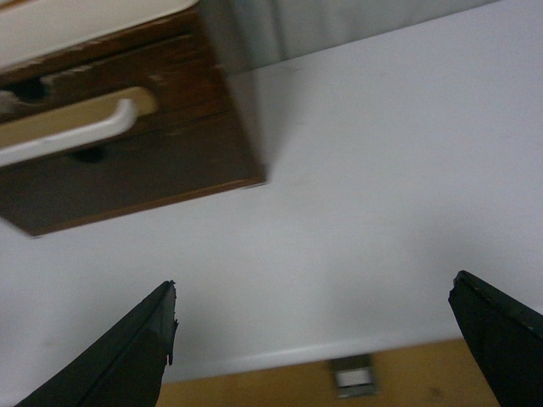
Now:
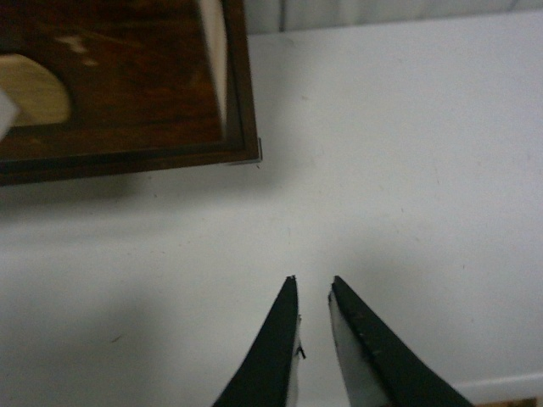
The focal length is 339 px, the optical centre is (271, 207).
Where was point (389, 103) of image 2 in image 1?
[368, 118]
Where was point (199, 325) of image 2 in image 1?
[229, 305]
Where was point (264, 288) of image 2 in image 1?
[269, 279]
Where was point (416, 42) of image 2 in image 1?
[398, 52]
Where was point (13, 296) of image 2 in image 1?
[115, 295]
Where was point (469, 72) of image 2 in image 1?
[442, 77]
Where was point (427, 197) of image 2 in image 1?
[390, 201]
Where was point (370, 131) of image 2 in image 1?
[351, 148]
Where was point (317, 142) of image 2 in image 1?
[309, 162]
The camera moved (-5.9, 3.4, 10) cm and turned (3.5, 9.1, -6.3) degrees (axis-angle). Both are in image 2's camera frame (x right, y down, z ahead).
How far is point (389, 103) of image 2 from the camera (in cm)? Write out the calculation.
Match in image 1: (368, 118)
Lens distortion: small
Corrected for the turn = (368, 118) rotated by (-3.5, -9.1, 6.3) degrees = (319, 150)
Parallax in x = 319 - 389 = -70 px
Pixels from centre = 319 - 271 = 48 px
Depth = (focal length * move right - pixels from centre * move ahead) / parallax = (339 * (-5.9) - 48 * 10) / (-70) = (-2000.1 - 480) / (-70) = -2480.1 / (-70) = 35.4 cm
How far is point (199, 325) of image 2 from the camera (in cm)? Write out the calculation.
Match in image 1: (229, 305)
Lens distortion: small
Corrected for the turn = (229, 305) rotated by (-3.5, -9.1, 6.3) degrees = (159, 323)
Parallax in x = 159 - 199 = -40 px
Pixels from centre = 159 - 271 = -112 px
Depth = (focal length * move right - pixels from centre * move ahead) / parallax = (339 * (-5.9) - (-112) * 10) / (-40) = (-2000.1 - (-1120)) / (-40) = -880.1 / (-40) = 22.0 cm
